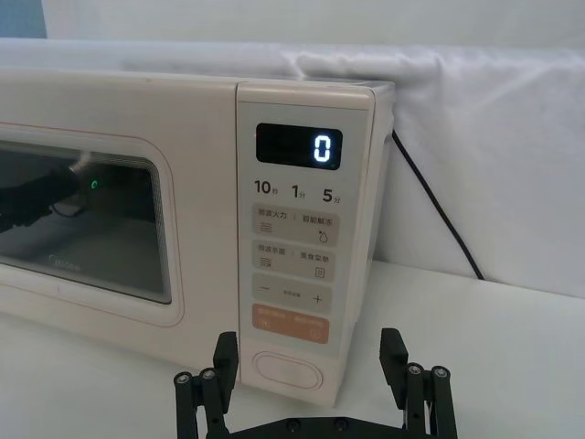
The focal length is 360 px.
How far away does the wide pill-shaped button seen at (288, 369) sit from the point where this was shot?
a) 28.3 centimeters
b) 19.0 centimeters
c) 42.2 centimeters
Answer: a) 28.3 centimeters
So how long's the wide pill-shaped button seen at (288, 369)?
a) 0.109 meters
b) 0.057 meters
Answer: b) 0.057 meters
